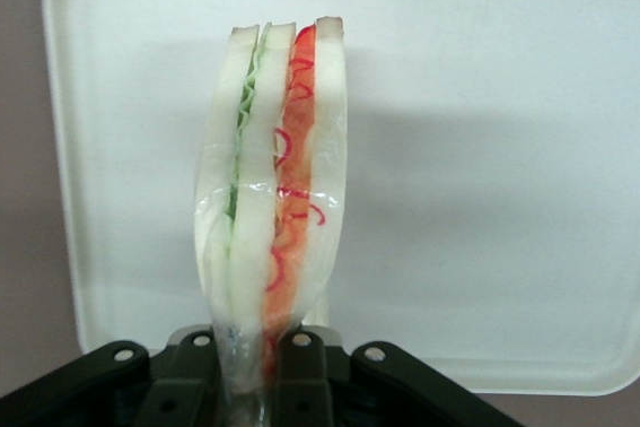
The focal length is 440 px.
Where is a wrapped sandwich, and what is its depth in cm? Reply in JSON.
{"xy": [273, 195], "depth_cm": 12.8}
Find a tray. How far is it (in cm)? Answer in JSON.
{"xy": [498, 139], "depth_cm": 25.6}
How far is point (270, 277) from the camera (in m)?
0.122
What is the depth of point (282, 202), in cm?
12.7
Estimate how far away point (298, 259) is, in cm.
12.4
